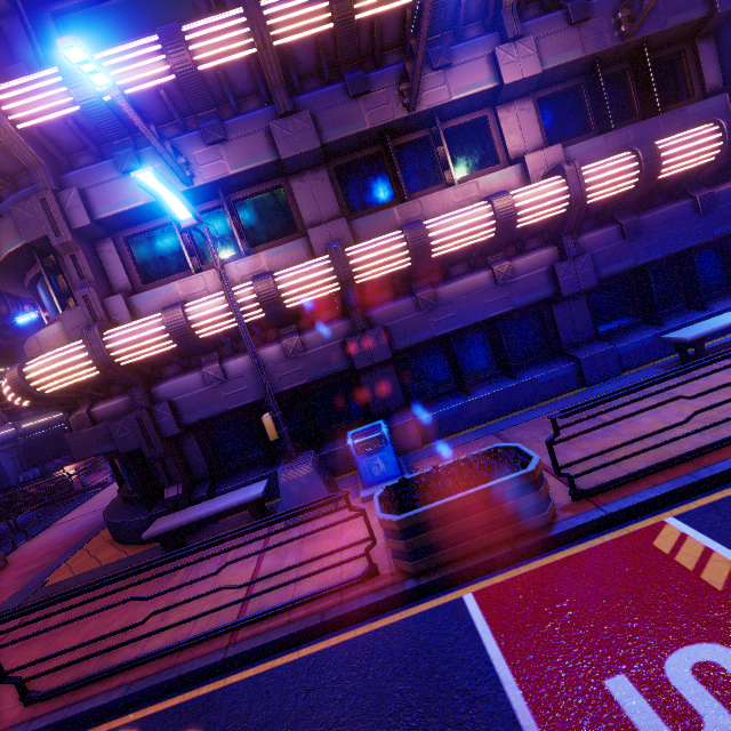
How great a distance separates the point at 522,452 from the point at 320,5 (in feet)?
28.2

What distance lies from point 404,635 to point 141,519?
280 inches

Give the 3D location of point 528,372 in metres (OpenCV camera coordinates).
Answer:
(3.95, 0.18, 8.87)

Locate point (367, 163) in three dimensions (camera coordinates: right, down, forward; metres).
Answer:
(0.04, -4.73, 8.57)

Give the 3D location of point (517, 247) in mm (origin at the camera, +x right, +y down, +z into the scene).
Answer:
(3481, -2699, 8344)

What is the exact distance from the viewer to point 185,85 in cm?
701

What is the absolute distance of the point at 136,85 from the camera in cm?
682

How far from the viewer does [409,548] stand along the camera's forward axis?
4496mm

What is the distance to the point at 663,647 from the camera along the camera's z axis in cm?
311

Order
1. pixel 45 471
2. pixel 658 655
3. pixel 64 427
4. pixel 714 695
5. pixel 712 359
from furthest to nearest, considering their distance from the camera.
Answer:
pixel 64 427
pixel 45 471
pixel 712 359
pixel 658 655
pixel 714 695

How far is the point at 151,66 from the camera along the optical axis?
670cm

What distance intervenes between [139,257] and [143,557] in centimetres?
666

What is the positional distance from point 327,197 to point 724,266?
1025 cm

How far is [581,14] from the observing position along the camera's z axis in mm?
7766

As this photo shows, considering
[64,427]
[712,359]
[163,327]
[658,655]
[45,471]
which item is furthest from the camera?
[64,427]

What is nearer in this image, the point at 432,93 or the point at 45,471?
the point at 432,93

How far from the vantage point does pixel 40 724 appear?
4355 millimetres

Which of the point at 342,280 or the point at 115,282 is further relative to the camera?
the point at 115,282

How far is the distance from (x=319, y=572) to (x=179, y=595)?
115 inches

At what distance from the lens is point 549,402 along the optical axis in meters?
8.49

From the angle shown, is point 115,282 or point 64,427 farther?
point 64,427

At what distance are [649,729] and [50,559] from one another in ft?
42.5

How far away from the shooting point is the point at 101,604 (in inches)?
259
